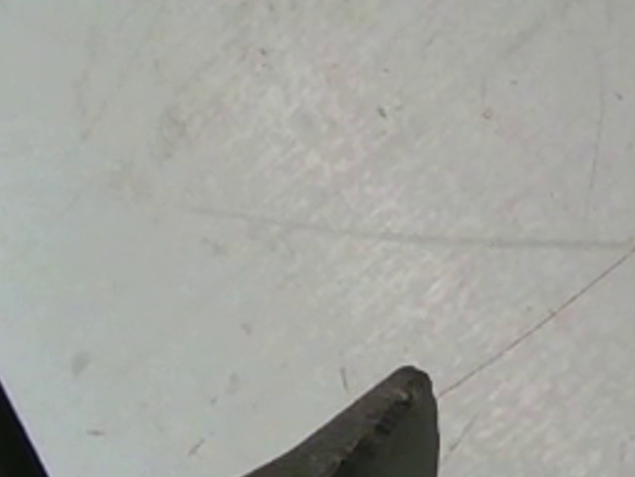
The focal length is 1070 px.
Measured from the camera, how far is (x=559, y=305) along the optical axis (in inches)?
10.79

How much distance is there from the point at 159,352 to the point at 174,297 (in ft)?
0.06

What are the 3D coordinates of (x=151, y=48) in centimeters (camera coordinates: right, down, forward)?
(-4.8, -5.8, 35.2)

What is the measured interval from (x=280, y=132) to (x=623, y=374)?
0.12 meters

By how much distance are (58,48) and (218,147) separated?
7.2cm

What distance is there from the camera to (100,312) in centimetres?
36.4

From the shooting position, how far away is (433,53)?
296mm

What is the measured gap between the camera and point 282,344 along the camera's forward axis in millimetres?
325

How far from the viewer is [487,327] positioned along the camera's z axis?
286mm

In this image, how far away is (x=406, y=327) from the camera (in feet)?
0.99

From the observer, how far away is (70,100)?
371 mm

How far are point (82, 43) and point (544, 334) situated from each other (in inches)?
7.12

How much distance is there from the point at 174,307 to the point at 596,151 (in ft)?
0.47

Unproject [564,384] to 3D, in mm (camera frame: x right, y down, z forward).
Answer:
(64, 38, 273)

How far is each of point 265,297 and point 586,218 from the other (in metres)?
0.10

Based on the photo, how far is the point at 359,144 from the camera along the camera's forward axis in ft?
1.01

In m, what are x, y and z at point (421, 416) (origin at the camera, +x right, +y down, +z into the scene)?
(0.013, 0.023, 0.137)

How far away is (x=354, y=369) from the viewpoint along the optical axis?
31.1 centimetres
